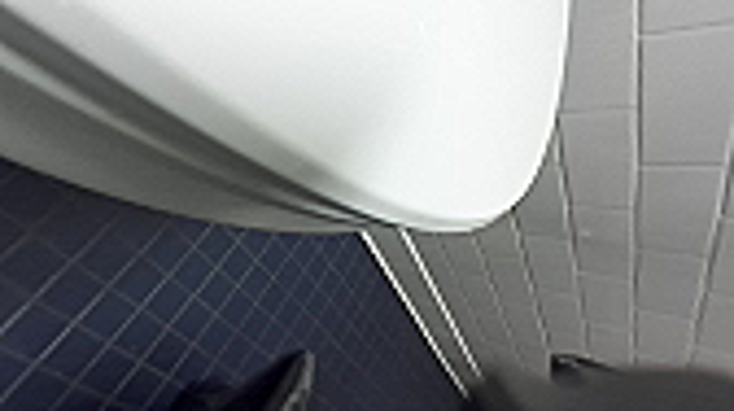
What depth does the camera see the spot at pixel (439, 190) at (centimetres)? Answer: 14.9 centimetres.
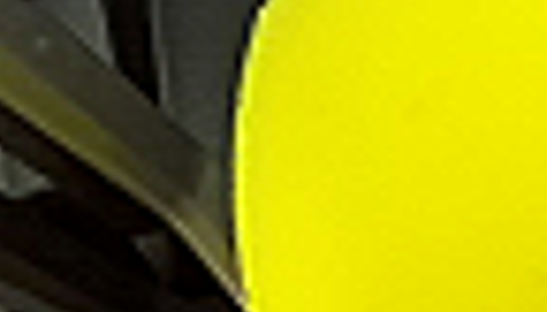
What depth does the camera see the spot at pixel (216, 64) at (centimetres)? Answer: 46.9 centimetres.
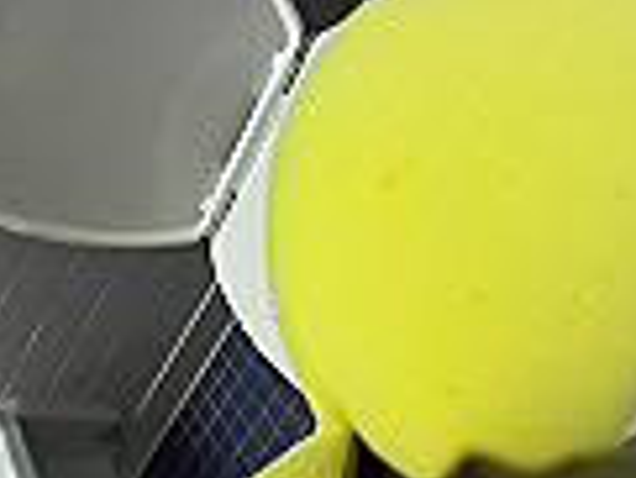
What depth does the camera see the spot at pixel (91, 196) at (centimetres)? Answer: 49.0 centimetres.
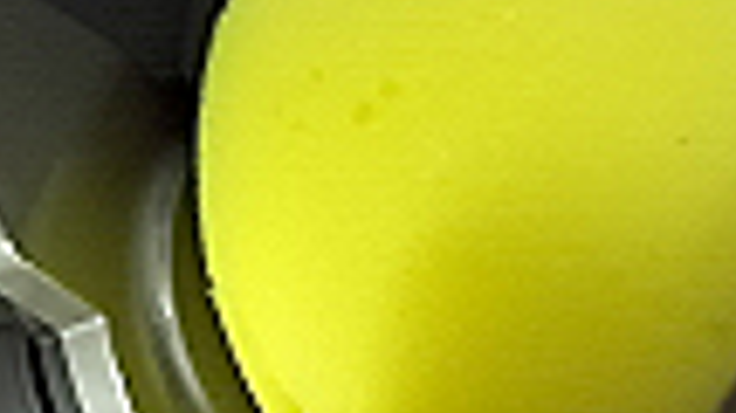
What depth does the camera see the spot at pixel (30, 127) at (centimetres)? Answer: 12.9 centimetres.
